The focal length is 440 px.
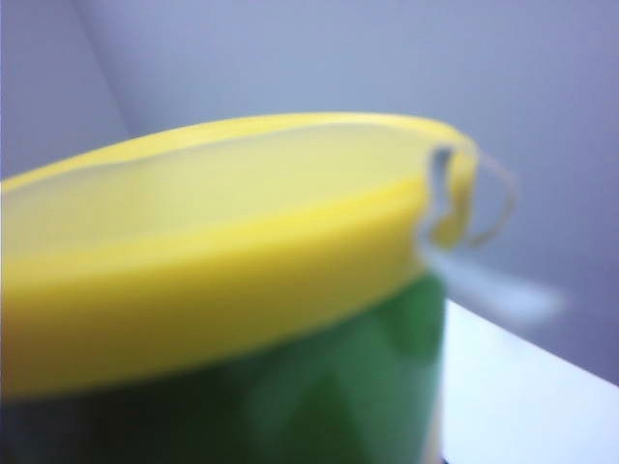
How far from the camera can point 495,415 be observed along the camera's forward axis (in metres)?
0.263

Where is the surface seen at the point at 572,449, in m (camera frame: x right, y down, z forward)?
(0.136, 0.115, 0.232)

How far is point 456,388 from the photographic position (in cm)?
28.8

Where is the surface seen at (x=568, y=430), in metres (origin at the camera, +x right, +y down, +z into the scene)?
(0.139, 0.110, 0.242)

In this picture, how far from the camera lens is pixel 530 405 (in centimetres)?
26.3

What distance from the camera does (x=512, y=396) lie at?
27.2 cm

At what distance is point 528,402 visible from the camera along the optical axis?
26.5cm

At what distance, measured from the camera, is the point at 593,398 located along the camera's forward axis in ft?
0.840

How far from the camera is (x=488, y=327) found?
333mm

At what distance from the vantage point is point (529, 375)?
283 millimetres

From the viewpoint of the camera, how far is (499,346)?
12.27 inches
